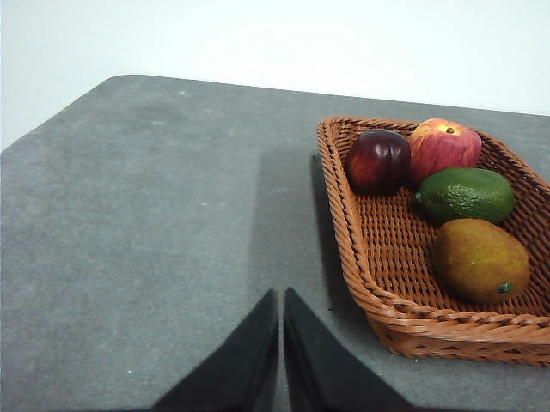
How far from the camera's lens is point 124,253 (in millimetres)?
301

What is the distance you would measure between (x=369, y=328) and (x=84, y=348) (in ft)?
0.581

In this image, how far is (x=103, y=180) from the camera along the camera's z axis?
386 millimetres

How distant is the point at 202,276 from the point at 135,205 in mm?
114

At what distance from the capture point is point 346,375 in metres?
0.075

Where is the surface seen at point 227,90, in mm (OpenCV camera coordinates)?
(-93, -199, 668)

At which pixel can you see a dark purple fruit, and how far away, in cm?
(376,160), 36.6 cm

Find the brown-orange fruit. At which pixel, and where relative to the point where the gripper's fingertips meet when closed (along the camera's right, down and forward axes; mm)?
(479, 260), offset (128, 6, 132)

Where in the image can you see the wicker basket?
[369, 265]

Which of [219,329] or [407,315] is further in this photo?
[219,329]

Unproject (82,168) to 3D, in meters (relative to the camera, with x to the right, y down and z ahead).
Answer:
(-0.204, -0.039, 0.402)

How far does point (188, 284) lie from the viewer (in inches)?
11.02

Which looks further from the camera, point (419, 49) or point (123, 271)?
point (419, 49)

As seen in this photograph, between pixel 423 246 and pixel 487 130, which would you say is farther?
pixel 487 130

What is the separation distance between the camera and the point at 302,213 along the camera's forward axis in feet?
1.217

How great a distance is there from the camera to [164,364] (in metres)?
0.226

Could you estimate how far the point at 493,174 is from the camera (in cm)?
34.3

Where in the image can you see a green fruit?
[465, 196]

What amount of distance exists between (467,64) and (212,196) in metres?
0.547

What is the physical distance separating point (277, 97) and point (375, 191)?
13.55 inches

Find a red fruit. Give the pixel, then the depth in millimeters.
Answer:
(443, 148), 366 millimeters

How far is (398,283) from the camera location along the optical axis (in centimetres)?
28.8
